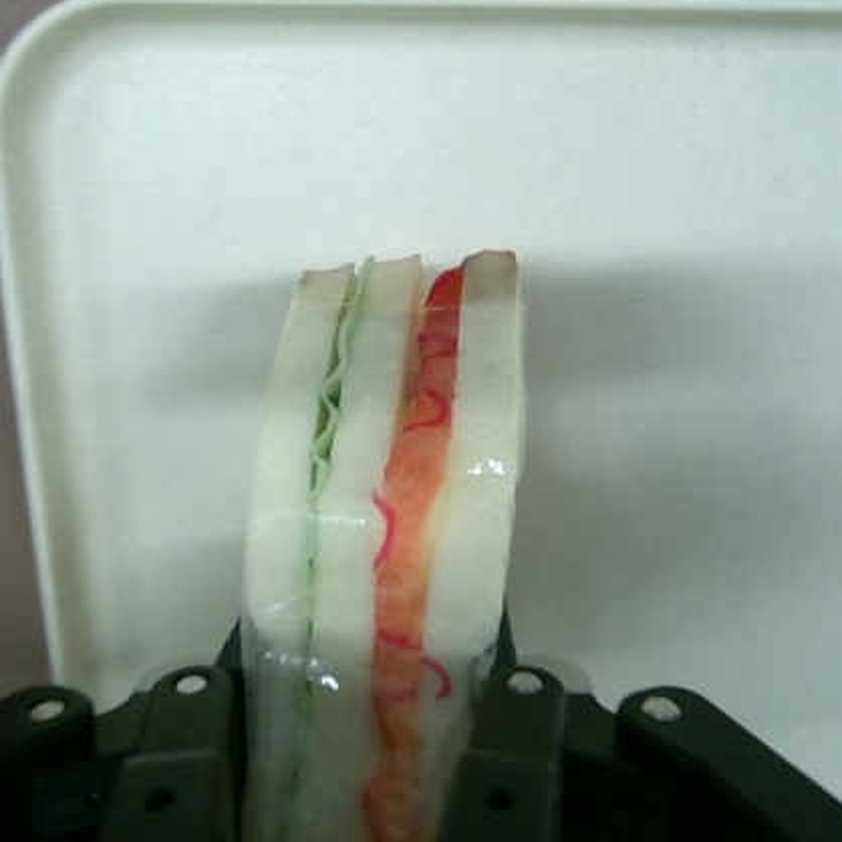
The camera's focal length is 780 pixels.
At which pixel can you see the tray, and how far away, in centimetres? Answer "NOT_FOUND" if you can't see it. (758, 236), 20.1 centimeters
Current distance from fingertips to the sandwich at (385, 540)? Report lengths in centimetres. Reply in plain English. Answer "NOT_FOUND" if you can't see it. roughly 4.5 centimeters
